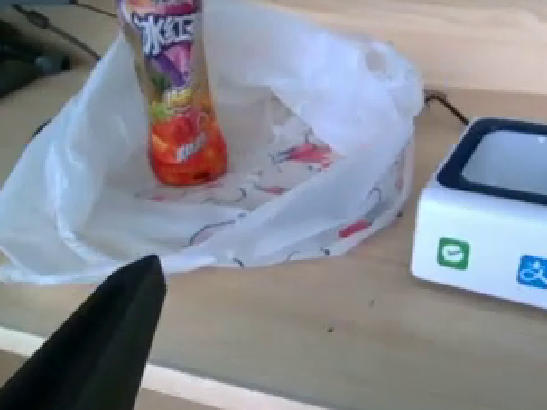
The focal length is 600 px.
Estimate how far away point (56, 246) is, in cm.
37.1
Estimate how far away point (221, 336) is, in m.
0.33
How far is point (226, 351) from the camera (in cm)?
32.4
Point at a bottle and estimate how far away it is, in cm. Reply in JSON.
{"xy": [199, 159], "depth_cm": 47.8}
